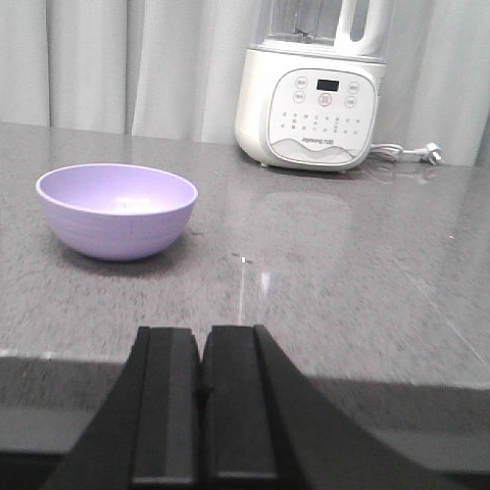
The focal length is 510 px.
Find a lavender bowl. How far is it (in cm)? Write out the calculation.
Pixel: (125, 224)
Endpoints: (42, 205), (187, 218)
Span in pixels = √((187 − 42)² + (218 − 205)²) = 146 px
Actual span ≈ 11.5 cm
Distance = focal length × actual span / span in pixels = 510 × 11.5 / 146 = 40.2 cm
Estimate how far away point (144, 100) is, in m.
0.892
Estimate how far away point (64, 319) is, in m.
0.346
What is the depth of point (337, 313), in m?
0.387
